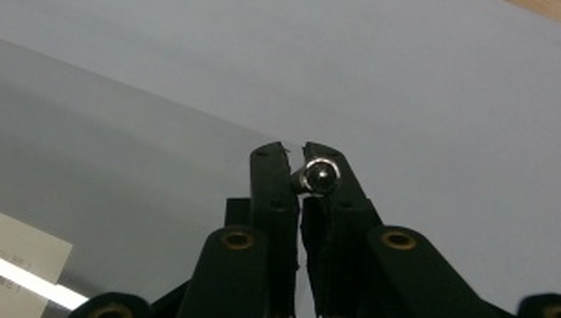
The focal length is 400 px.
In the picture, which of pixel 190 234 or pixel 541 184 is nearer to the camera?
pixel 190 234

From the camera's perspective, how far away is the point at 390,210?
0.229 meters

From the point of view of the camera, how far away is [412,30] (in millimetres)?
274

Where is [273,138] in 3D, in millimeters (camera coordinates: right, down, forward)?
(-5, -12, 235)

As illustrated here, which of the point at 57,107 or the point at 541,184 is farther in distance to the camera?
the point at 541,184

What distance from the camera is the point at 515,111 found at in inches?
10.33

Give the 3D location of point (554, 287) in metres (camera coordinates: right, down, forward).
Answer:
(0.149, 0.070, 0.226)

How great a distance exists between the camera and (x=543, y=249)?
23.3 centimetres

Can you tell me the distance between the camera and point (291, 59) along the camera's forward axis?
0.255 metres

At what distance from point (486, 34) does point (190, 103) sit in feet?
0.681

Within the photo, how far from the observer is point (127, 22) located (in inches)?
9.84

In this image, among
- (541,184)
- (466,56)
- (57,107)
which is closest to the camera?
(57,107)

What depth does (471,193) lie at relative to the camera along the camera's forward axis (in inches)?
9.39

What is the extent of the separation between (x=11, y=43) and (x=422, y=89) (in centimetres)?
25.9

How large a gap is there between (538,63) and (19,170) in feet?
1.088

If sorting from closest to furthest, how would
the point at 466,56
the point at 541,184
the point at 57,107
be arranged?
1. the point at 57,107
2. the point at 541,184
3. the point at 466,56

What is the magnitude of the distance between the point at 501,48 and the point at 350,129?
0.419 ft

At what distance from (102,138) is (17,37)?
0.298 feet

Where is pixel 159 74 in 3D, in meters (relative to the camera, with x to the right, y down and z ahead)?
(-0.075, -0.052, 0.240)

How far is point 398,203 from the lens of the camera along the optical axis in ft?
0.758

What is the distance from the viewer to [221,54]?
250 millimetres

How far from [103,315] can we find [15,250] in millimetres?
179

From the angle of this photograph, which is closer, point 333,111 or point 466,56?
point 333,111
